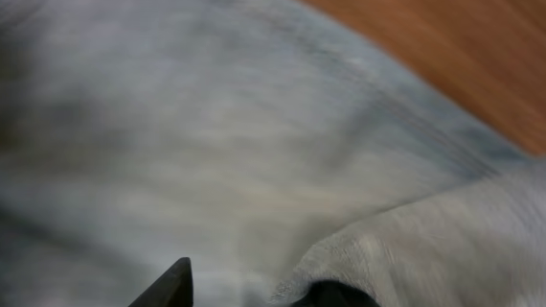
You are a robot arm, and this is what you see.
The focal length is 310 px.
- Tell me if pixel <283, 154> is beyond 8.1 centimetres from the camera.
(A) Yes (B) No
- (A) Yes
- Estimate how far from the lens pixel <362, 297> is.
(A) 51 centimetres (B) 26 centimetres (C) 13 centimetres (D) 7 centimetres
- (D) 7 centimetres
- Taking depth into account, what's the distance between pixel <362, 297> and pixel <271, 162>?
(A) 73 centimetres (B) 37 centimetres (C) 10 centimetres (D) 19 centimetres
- (C) 10 centimetres
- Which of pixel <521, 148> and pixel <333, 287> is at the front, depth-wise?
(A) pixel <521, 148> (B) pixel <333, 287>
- (B) pixel <333, 287>
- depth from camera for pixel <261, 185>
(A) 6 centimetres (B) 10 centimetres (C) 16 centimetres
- (C) 16 centimetres
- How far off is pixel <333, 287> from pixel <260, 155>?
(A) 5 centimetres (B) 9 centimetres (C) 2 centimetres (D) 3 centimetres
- (B) 9 centimetres
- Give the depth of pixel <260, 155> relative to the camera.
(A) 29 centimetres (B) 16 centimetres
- (B) 16 centimetres
